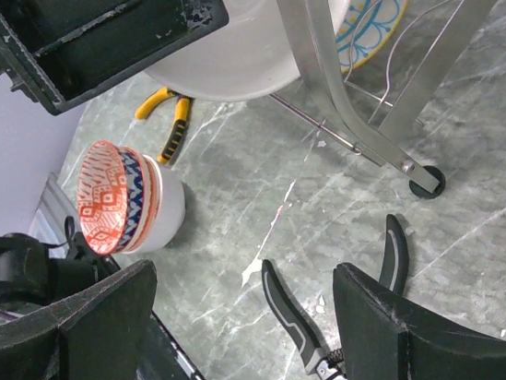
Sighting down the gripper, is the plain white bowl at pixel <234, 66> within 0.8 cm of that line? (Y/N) N
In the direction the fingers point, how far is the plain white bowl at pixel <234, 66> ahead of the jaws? Around 0.115 m forward.
